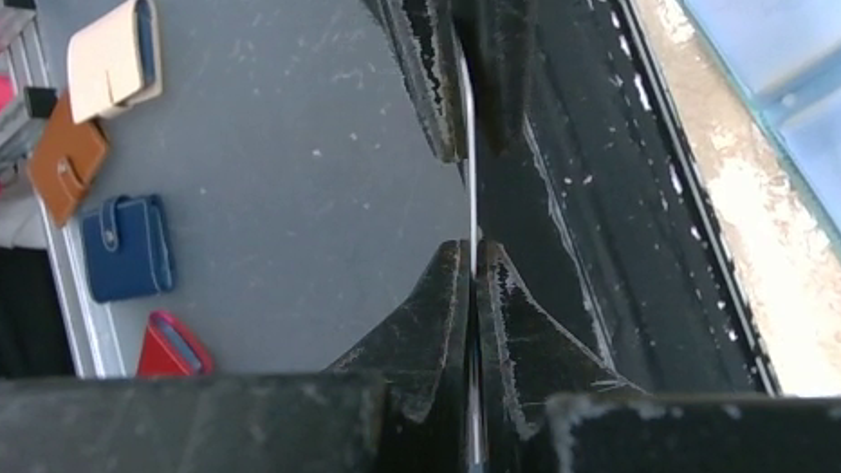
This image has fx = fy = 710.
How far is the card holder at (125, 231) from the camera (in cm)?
54.8
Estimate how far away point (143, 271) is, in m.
0.531
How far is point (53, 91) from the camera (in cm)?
62.0
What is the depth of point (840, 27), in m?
0.271
